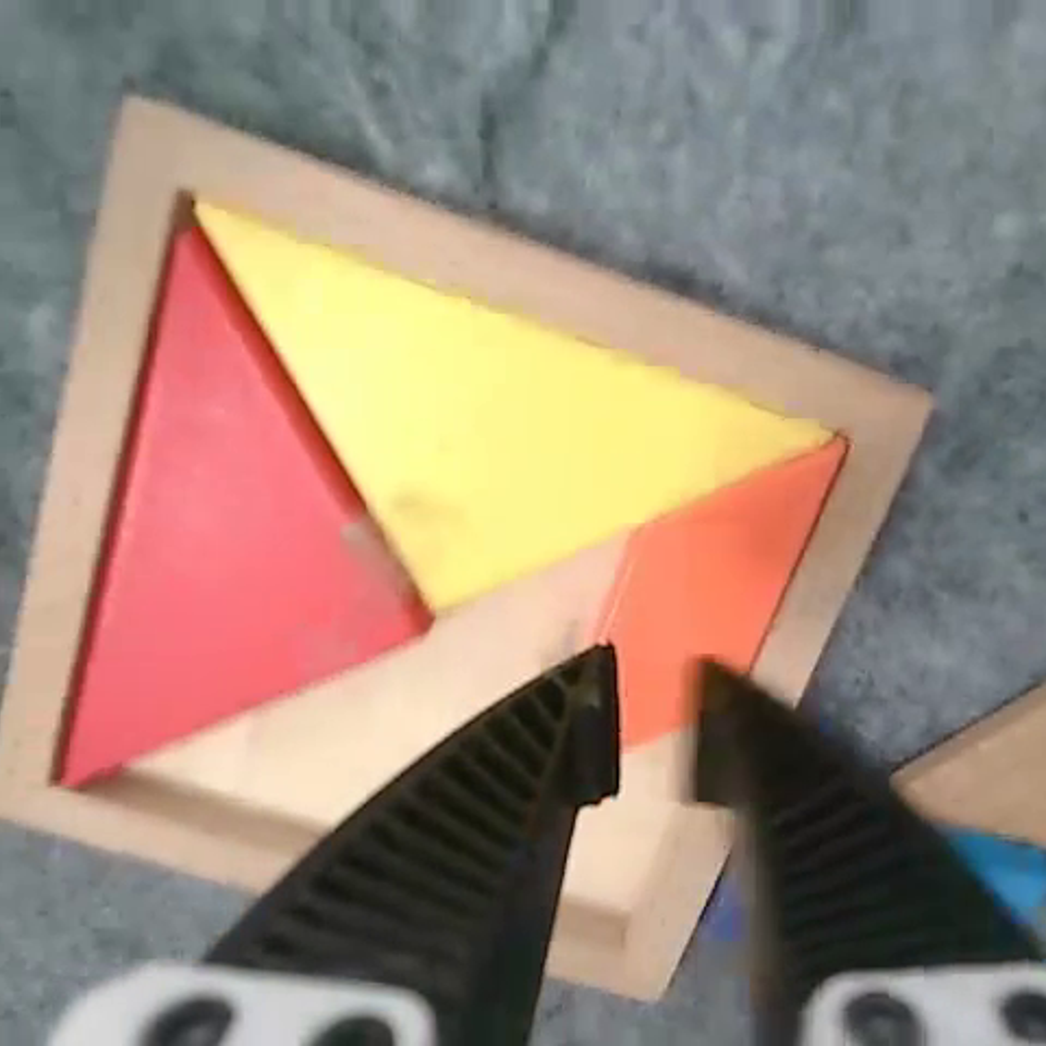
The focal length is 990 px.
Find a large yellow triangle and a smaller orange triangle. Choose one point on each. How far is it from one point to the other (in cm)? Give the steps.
Large yellow triangle: pixel (487, 449), depth ≈ 15.1 cm
Smaller orange triangle: pixel (711, 578), depth ≈ 15.8 cm
Gap in the image plane ≈ 4.0 cm
Depth gap = 15.8 - 15.1 = 0.7 cm
Distance = sqrt(gap in the image plane^2 + depth gap^2) = sqrt(4.0^2 + 0.7^2) = 4.1 cm
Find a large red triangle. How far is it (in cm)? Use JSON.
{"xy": [201, 524], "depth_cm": 15.4}
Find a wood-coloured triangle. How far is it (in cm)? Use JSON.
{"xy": [1020, 761], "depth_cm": 17.0}
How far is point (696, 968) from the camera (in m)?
0.19
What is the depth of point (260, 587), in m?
0.16
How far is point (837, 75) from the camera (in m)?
0.14
